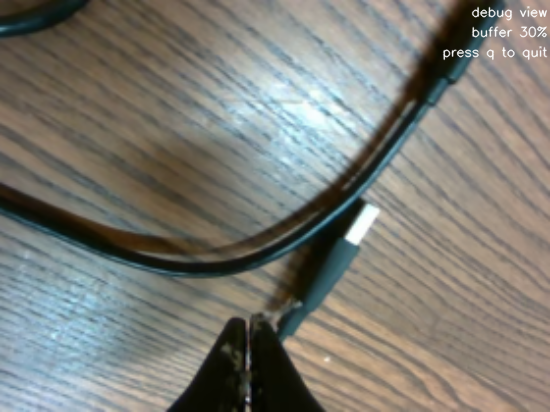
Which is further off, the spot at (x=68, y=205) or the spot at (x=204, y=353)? The farther one is the spot at (x=204, y=353).
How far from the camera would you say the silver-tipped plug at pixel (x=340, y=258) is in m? 0.121 m.
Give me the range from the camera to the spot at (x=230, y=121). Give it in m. About 0.104 m.
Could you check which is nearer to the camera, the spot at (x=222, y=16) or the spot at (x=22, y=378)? That would be the spot at (x=222, y=16).
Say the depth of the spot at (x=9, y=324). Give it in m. 0.108 m.
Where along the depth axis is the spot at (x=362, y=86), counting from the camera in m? The camera is 0.109 m from the spot at (x=362, y=86).
